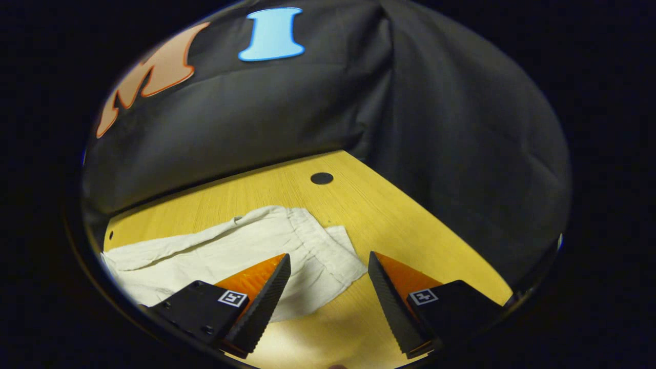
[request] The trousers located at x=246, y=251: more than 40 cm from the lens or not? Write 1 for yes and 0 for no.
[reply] 0
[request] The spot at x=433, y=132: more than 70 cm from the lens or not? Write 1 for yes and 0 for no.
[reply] 0
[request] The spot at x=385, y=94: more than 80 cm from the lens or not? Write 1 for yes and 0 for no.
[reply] 0
